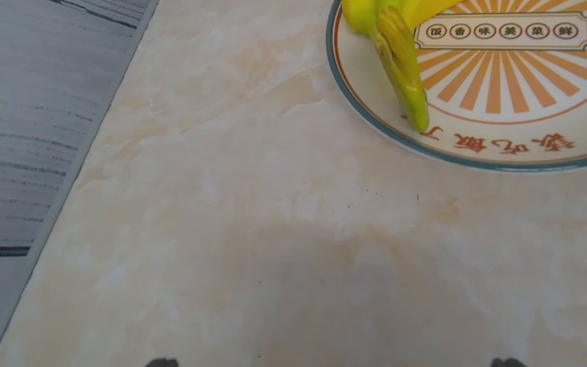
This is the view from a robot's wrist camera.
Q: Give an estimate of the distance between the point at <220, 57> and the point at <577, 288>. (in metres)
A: 0.241 metres
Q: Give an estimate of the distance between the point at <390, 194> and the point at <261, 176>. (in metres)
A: 0.073 metres
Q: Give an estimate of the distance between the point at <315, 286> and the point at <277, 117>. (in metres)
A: 0.098 metres
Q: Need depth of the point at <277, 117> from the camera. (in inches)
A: 8.2 inches
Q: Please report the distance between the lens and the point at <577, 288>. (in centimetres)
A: 12.7 centimetres
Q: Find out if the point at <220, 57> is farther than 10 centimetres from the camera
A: yep
